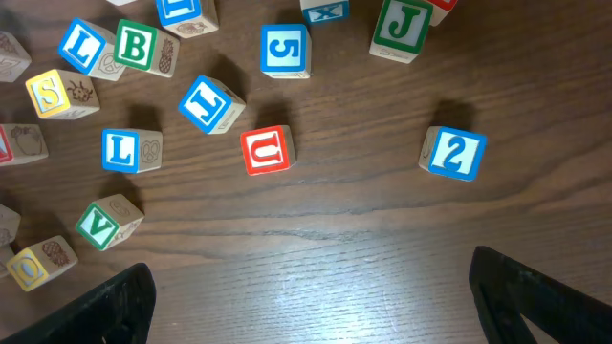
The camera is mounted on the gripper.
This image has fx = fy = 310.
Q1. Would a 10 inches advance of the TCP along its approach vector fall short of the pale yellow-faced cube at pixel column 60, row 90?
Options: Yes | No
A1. No

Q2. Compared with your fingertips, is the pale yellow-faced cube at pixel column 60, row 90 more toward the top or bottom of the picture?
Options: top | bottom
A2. top

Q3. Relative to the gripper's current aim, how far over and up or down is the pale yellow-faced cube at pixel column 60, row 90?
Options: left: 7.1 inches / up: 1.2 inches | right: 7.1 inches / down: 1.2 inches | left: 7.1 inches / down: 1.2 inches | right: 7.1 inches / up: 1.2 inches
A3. left: 7.1 inches / up: 1.2 inches

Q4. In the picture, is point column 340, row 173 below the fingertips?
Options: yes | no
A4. no

